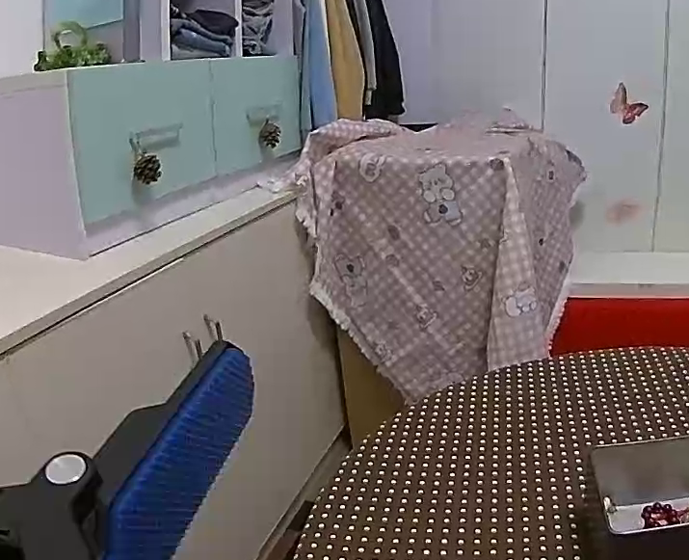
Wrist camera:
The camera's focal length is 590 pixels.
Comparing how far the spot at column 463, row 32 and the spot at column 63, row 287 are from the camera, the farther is the spot at column 463, row 32.
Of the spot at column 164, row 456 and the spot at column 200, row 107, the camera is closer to the spot at column 164, row 456.
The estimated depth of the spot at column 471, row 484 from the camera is 46.7cm.
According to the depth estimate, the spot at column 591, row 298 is 161.6cm from the camera.
